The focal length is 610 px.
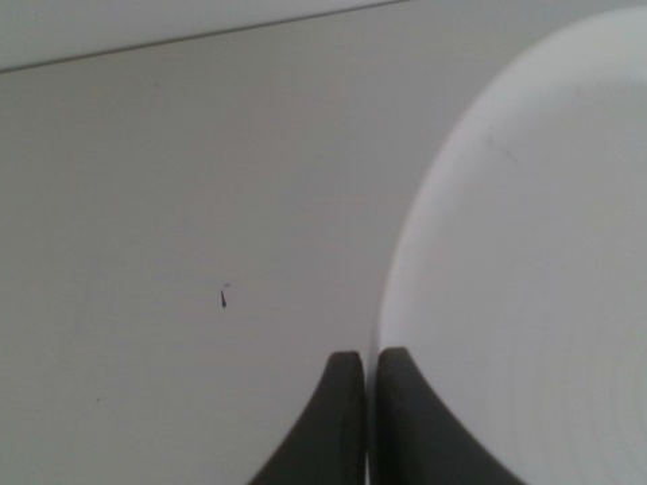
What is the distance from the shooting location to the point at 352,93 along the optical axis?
1.117ft

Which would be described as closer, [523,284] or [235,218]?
[523,284]

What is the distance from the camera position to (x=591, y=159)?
147 millimetres

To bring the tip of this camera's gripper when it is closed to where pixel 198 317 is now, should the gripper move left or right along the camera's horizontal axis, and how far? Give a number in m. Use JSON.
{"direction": "left", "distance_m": 0.071}

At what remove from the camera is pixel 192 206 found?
12.49 inches

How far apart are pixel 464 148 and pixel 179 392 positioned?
19.9 cm

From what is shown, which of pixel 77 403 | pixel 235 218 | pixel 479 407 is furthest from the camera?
pixel 235 218

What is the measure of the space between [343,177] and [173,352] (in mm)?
124

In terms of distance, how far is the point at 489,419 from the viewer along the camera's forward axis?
140 mm

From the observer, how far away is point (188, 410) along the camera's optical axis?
289mm

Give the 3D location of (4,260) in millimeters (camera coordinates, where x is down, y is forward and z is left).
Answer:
(9, 301, 152)

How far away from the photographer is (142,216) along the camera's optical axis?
0.314m

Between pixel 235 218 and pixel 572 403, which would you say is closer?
pixel 572 403

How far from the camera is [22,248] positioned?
304mm

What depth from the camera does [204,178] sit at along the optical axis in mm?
322

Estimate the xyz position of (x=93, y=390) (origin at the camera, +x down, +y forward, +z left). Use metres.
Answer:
(0.067, 0.286, 0.105)

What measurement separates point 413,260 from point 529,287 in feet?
0.092

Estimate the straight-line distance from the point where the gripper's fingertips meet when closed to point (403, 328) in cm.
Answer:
2.7

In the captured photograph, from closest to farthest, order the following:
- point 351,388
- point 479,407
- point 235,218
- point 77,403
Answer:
point 351,388, point 479,407, point 77,403, point 235,218

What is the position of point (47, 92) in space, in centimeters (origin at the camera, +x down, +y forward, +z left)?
(-7.8, 32.7, 14.3)

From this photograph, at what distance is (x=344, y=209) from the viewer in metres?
0.323

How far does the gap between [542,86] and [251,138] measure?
0.670 ft

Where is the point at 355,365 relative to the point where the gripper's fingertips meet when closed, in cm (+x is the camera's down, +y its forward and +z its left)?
(-0.9, -1.2, 0.5)

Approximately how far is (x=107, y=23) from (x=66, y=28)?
0.020 metres

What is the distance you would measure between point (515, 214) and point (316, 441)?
0.275 ft

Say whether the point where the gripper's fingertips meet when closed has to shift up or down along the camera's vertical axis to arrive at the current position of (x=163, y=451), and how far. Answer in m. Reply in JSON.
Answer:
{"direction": "down", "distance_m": 0.064}

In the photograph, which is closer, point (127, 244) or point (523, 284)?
point (523, 284)
